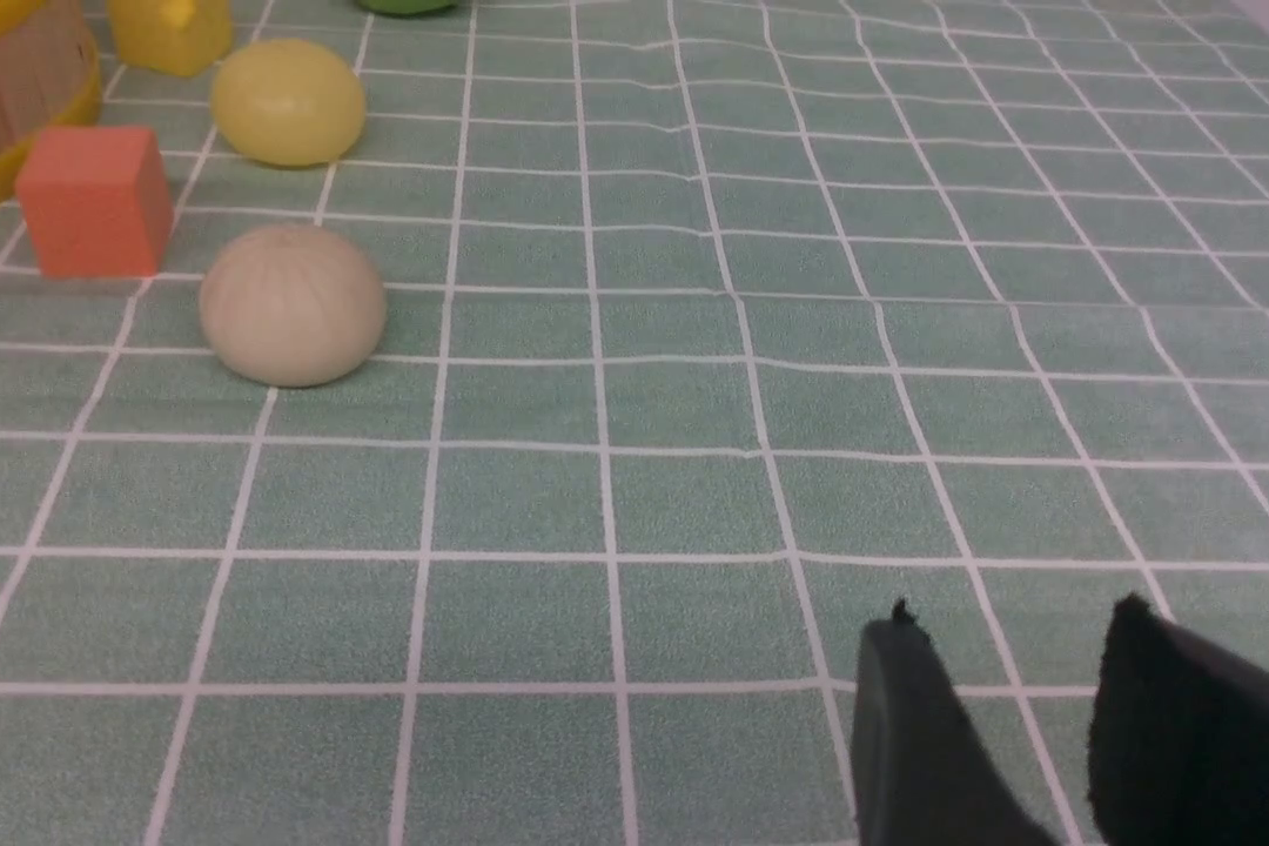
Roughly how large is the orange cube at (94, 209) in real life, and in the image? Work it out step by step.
Actual size ≈ 4.9 cm
Edge pixels: (94, 126), (94, 277)
Apparent size = 277 - 126 = 151 px
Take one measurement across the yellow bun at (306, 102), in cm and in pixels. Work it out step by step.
Actual size ≈ 5.6 cm
Edge pixels: (210, 102), (364, 102)
Apparent size = 364 - 210 = 154 px
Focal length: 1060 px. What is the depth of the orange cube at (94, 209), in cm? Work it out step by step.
Depth = focal length * actual size / apparent size = 1060 * 4.9 / 151 = 34.4 cm
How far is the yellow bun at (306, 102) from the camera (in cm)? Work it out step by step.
Depth = focal length * actual size / apparent size = 1060 * 5.6 / 154 = 38.5 cm
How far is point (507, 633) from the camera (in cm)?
25.6
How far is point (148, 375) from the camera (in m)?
0.318
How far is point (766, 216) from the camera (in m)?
0.404
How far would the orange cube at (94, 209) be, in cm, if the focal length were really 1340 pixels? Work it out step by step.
Depth = focal length * actual size / apparent size = 1340 * 4.9 / 151 = 43.5 cm
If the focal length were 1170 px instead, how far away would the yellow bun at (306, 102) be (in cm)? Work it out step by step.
Depth = focal length * actual size / apparent size = 1170 * 5.6 / 154 = 42.5 cm
